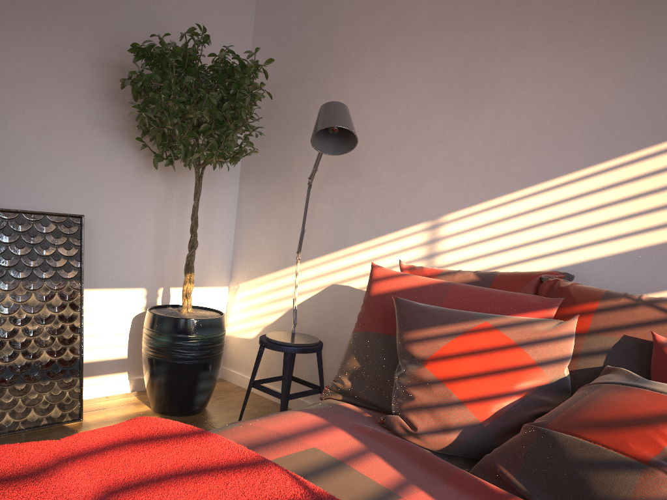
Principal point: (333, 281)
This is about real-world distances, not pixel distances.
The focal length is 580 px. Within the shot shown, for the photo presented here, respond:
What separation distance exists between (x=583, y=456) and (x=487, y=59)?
6.17 feet

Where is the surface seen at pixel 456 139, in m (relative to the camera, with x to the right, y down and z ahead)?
(0.57, -0.66, 2.66)

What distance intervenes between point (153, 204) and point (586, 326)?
240 cm

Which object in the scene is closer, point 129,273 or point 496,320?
point 496,320

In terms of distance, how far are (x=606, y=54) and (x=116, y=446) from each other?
2189 mm

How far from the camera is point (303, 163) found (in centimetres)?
333

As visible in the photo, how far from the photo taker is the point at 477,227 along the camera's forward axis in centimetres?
259

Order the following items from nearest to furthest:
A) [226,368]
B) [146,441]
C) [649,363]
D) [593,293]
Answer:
[146,441] → [649,363] → [593,293] → [226,368]

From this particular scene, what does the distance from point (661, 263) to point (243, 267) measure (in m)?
2.39

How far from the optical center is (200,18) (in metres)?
3.34

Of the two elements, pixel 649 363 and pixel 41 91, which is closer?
pixel 649 363

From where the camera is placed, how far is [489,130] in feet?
8.38

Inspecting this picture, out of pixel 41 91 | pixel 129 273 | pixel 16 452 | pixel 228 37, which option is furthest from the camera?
pixel 228 37

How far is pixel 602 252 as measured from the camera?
2.24 meters

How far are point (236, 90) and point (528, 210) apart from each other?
1534 millimetres

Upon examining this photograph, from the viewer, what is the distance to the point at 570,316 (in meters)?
1.98

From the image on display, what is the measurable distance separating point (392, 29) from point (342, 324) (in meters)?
1.54

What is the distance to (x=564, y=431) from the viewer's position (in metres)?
1.36

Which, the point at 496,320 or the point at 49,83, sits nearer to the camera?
the point at 496,320

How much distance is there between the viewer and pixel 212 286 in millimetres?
3695

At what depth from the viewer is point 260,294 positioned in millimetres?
3591

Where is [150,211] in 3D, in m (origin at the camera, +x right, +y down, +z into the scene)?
(-1.04, -0.40, 3.29)

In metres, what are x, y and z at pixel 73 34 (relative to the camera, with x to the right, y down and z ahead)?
(-1.28, -1.22, 2.84)
